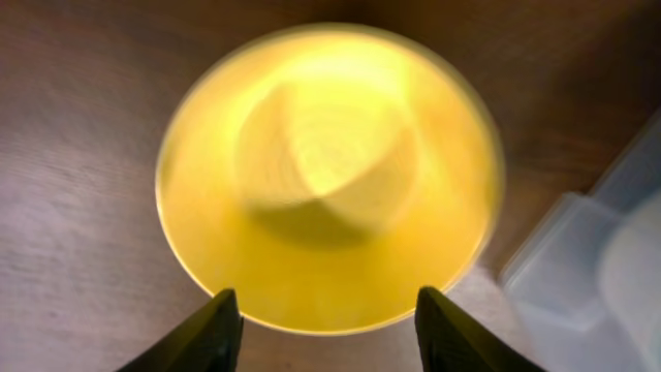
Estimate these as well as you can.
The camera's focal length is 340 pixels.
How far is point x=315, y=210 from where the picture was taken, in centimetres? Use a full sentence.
Relative to the camera, point x=315, y=210 sits at a depth of 17.1 cm.
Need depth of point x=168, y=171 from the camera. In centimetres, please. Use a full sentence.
Point x=168, y=171 appears at a camera distance of 11.3 cm.
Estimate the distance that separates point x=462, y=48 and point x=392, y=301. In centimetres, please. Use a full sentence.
The vector from point x=462, y=48 to point x=392, y=301 has a length of 11.4 cm.
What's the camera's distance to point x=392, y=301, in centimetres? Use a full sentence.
The distance from the camera to point x=392, y=301 is 14.8 cm.
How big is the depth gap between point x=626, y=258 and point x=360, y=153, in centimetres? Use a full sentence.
Taking point x=360, y=153 as the reference, point x=626, y=258 is farther away by 3.4 cm.
